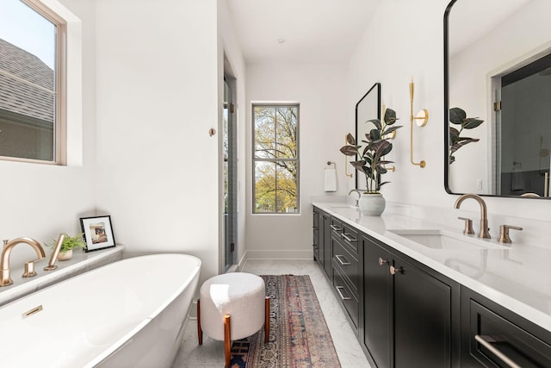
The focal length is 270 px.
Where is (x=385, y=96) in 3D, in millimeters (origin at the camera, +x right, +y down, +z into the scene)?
(1079, -863, 2635)

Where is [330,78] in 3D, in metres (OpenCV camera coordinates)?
(0.82, -1.57, 4.00)

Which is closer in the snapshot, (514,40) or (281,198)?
(514,40)

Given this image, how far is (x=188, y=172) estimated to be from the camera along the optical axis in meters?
2.20

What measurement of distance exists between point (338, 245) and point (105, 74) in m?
2.43

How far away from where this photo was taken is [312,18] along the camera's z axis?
293 centimetres

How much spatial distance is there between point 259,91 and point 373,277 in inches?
126

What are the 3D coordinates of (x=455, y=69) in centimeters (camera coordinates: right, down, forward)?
(108, -68, 160)

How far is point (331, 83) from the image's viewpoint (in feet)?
13.1

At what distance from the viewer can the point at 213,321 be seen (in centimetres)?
166

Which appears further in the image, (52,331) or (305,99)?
(305,99)

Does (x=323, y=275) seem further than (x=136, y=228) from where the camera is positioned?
Yes

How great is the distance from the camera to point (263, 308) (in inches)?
71.2

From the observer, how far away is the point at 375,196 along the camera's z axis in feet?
7.20

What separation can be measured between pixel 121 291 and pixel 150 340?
33.0 inches

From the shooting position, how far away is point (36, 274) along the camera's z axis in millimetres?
1496

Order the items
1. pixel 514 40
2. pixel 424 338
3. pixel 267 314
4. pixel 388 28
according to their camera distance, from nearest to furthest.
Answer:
pixel 424 338 < pixel 514 40 < pixel 267 314 < pixel 388 28

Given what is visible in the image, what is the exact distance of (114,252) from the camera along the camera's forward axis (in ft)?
6.86

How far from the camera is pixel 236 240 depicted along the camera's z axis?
3256mm

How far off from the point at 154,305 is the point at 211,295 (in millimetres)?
517

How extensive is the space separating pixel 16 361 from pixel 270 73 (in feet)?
12.7

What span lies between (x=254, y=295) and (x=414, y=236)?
3.40 ft

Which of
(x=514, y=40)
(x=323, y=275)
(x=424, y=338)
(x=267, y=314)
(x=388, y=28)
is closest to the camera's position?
(x=424, y=338)
